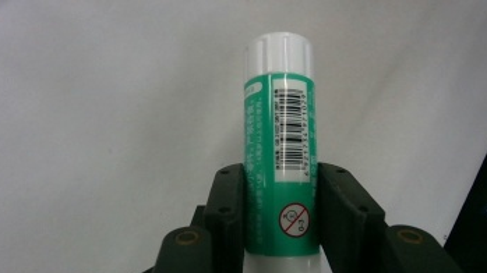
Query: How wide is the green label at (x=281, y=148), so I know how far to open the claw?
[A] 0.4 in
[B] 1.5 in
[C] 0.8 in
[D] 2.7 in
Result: [C]
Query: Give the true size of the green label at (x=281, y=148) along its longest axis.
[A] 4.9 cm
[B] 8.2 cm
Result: [A]
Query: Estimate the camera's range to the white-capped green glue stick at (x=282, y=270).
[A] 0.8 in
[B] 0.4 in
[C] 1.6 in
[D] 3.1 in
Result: [D]
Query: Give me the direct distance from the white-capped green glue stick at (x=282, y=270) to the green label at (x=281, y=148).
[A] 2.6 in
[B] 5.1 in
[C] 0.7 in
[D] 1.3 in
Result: [D]
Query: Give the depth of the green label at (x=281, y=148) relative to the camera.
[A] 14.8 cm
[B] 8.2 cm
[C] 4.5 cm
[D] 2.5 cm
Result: [B]
